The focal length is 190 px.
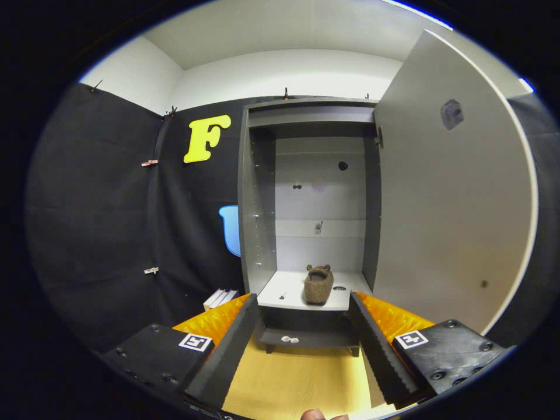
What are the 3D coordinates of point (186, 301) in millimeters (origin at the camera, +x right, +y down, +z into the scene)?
(-553, 577, 876)

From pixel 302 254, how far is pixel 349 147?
52.1cm

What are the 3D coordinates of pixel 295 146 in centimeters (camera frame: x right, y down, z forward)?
(5.5, -28.8, 71.8)

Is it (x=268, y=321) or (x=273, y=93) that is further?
(x=273, y=93)

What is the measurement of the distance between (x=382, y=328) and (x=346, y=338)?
0.553m

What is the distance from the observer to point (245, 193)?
0.470 metres

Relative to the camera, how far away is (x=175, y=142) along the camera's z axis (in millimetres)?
894

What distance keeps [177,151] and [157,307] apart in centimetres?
98.7

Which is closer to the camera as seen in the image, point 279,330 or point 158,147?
point 279,330

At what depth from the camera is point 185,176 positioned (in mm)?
889

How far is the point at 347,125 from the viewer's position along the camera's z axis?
483 millimetres

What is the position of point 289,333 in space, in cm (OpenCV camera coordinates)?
(1.5, 46.5, 50.7)

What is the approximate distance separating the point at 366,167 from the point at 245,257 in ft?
1.777

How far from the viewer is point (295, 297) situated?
496mm

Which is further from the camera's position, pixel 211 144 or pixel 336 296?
pixel 211 144

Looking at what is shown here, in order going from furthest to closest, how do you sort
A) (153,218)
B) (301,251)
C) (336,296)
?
1. (153,218)
2. (301,251)
3. (336,296)

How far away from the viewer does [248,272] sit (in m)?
0.447

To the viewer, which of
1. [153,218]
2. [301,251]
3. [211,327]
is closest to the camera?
[211,327]

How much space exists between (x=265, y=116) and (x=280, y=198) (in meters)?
0.368

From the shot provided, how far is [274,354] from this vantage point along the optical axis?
19.65 inches

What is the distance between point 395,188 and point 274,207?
1.543 ft

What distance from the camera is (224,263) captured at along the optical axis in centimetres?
86.5

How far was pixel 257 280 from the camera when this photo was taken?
1.641 ft
